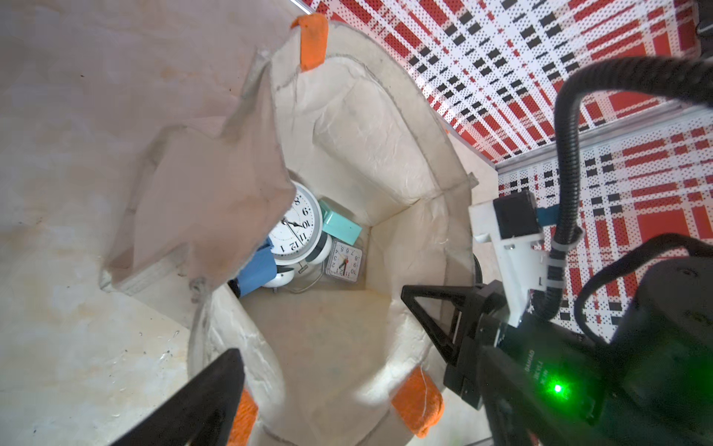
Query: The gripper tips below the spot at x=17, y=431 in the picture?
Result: No.
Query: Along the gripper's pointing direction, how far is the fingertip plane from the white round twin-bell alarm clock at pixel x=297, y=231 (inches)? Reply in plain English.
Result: Counting only the direction the gripper points, the white round twin-bell alarm clock at pixel x=297, y=231 is ahead of the jaw tips by 8.9 in.
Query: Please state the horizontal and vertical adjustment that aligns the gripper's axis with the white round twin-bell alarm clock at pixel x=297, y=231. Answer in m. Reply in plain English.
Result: In the gripper's own frame, pointing the fingers straight at the white round twin-bell alarm clock at pixel x=297, y=231 calls for a shift of 0.082 m to the left and 0.074 m down.
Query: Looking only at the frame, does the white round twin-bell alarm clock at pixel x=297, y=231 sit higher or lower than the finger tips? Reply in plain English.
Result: The white round twin-bell alarm clock at pixel x=297, y=231 is higher in the frame.
